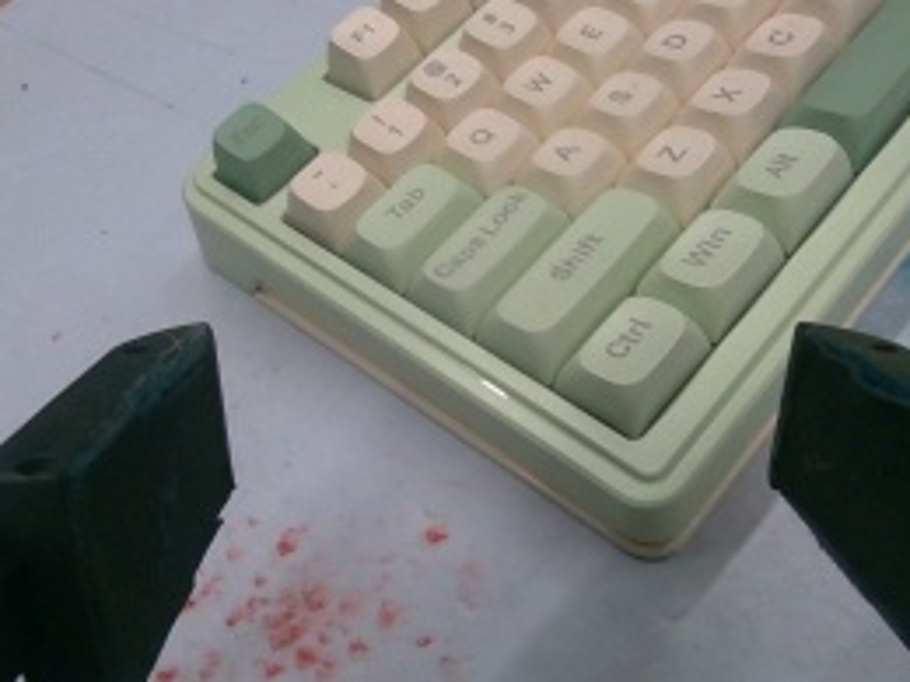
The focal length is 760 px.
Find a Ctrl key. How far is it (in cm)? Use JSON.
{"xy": [645, 351], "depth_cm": 12.7}
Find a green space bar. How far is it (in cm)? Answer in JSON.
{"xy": [873, 85], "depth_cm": 14.5}
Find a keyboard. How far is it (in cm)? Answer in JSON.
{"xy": [551, 194], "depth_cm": 15.1}
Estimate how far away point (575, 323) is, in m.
0.134
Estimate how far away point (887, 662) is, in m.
0.120
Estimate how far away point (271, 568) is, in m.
0.157
